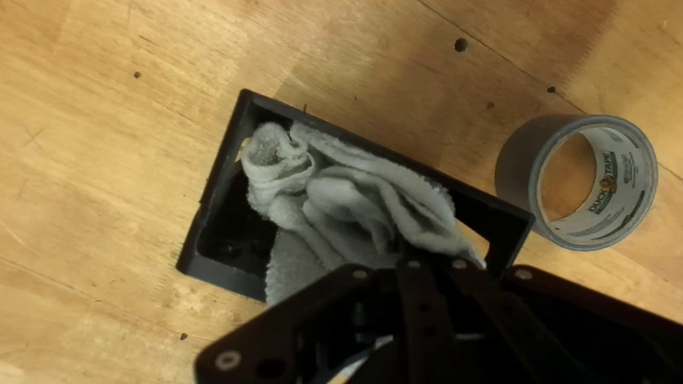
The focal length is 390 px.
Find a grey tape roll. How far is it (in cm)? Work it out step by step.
Pixel: (608, 216)
Opposite edges: (575, 249), (577, 115)
Span in pixels = √((577 − 575)² + (249 − 115)²) = 134 px
Real span ≈ 9.2 cm
Depth = focal length × real span / span in pixels = 390 × 9.2 / 134 = 26.8 cm
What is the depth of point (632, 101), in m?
0.300
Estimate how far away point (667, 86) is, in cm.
30.0
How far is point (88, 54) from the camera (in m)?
0.261
